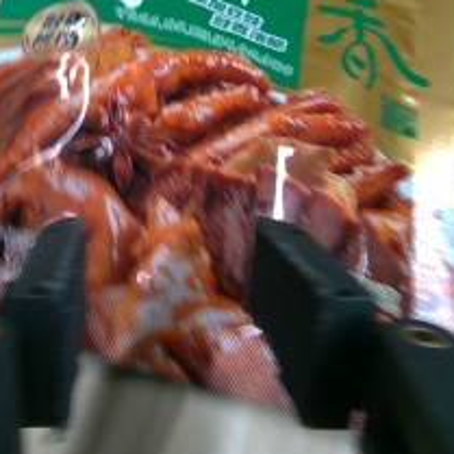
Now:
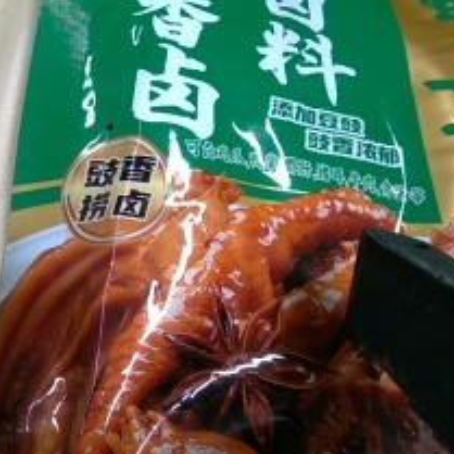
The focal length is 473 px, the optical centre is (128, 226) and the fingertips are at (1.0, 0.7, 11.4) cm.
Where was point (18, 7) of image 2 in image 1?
out of view
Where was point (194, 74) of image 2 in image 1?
out of view
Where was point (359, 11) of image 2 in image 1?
out of view
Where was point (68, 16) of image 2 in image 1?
out of view
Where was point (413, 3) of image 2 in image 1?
out of view
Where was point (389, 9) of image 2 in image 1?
out of view
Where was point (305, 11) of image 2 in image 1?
out of view
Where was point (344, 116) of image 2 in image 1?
[249, 13]
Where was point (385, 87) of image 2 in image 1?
[288, 3]
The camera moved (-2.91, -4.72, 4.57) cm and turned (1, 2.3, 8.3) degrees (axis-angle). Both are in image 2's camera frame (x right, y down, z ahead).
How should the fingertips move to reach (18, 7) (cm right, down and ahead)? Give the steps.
In image 1: out of view, so can't triangulate
Depth by eye ≈ 14.2 cm
Right of the camera = (x − centre x) × depth / focal length = (18 − 128) × 14.2 / 473 = -3.3 cm
Down from the camera = (y − centre y) × depth / focal length = (7 − 226) × 14.2 / 473 = -6.6 cm
Offset = (right, down, depth) − fingertips = (-3.3, -6.6, 14.2) − (1.0, 0.7, 11.4) = (-4.3, -7.3, 2.8) cm
Between the fingers? no
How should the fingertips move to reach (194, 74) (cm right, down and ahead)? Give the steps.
In image 1: out of view, so can't triangulate
Depth by eye ≈ 12.0 cm
Right of the camera = (x − centre x) × depth / focal length = (194 − 128) × 12.0 / 473 = 1.7 cm
Down from the camera = (y − centre y) × depth / focal length = (74 − 226) × 12.0 / 473 = -3.9 cm
Offset = (right, down, depth) − fingertips = (1.7, -3.9, 12.0) − (1.0, 0.7, 11.4) = (0.7, -4.6, 0.6) cm
Between the fingers? no
